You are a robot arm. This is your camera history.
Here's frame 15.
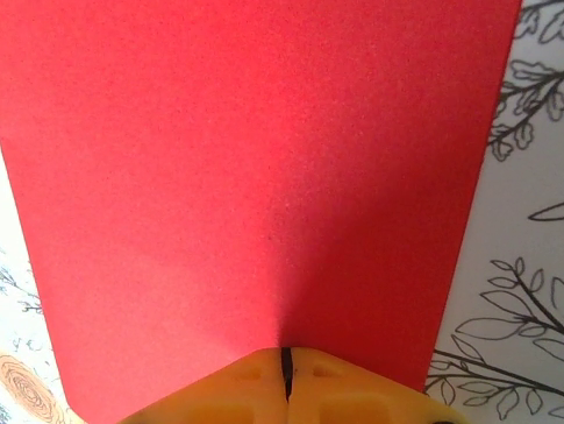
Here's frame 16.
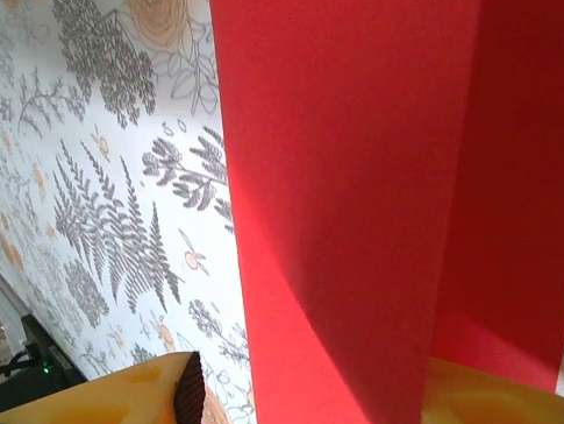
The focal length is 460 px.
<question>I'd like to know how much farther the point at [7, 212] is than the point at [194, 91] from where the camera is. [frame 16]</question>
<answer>Around 27.1 centimeters</answer>
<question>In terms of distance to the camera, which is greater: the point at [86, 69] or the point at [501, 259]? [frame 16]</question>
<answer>The point at [86, 69]</answer>
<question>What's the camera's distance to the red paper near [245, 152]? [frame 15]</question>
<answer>Around 7.3 centimeters</answer>
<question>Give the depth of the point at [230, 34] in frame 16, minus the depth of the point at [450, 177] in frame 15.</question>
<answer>5.8 centimeters</answer>
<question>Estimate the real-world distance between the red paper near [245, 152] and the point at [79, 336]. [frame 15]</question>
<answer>Around 8.8 centimeters</answer>
